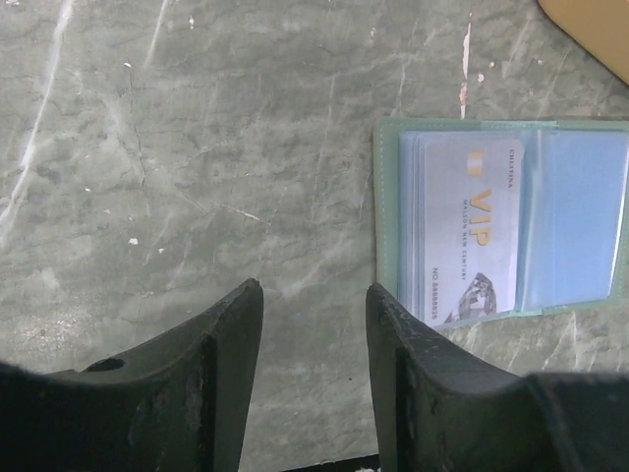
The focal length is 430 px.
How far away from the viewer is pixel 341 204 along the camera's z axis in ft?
0.639

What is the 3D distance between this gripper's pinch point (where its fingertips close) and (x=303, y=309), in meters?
0.052

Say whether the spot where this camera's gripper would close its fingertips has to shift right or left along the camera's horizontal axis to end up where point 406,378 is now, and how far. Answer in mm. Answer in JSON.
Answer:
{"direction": "right", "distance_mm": 17}

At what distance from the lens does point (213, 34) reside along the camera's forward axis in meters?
0.170

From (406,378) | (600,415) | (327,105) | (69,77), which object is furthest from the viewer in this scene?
(327,105)

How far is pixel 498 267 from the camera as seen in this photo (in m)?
0.208

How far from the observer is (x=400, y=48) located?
190mm

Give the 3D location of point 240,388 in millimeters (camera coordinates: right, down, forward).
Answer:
(-21, 43, 120)

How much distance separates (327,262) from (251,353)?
72 mm

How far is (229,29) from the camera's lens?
0.171 meters

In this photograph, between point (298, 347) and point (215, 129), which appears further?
point (298, 347)

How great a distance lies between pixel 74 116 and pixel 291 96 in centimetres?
8.4

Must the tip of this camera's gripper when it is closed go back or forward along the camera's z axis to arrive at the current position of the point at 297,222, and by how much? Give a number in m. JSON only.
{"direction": "forward", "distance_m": 0.042}

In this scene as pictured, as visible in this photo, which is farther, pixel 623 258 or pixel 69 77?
pixel 623 258

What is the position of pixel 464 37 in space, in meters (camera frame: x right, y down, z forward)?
(0.071, -0.094, 0.198)

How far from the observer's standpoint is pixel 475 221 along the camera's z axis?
0.198m

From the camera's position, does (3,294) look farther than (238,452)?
Yes

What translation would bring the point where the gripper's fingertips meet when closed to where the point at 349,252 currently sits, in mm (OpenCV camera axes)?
(17, -11, 50)

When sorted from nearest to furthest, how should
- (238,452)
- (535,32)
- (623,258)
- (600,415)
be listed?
(600,415), (238,452), (535,32), (623,258)

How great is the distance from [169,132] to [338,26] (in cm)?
8.5

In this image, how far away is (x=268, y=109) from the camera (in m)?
0.180

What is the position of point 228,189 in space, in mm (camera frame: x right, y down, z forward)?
(-36, -20, 181)

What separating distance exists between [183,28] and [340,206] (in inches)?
3.81

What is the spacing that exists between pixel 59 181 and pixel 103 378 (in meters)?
0.125

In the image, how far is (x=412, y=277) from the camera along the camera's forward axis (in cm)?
19.5

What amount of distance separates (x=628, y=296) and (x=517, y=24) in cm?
17.7

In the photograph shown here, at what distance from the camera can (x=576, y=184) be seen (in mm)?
216
